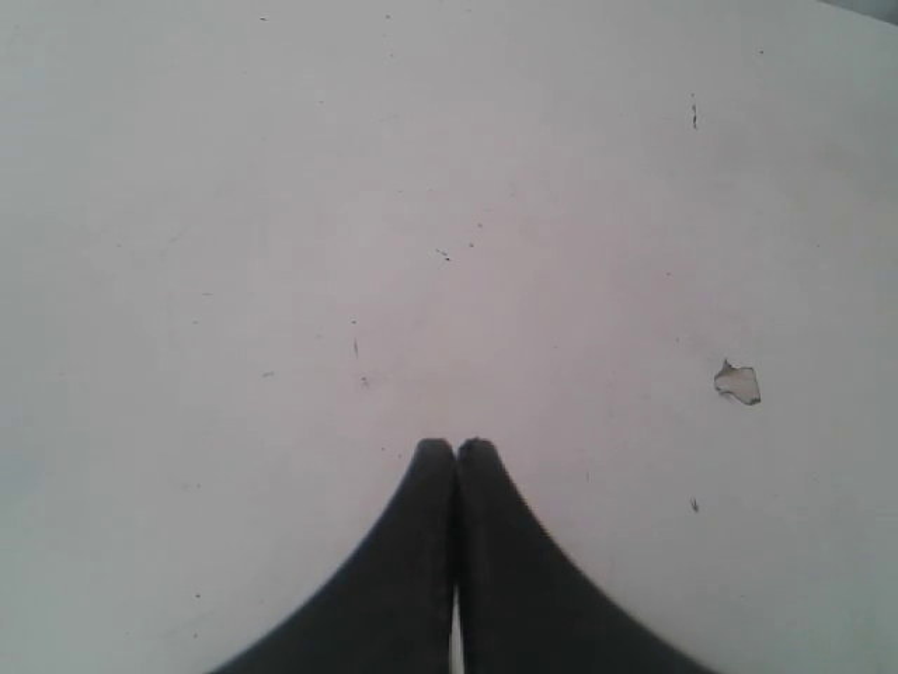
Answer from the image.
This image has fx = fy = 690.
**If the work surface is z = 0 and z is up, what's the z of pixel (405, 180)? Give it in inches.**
0.0 inches

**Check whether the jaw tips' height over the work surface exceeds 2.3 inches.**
Yes

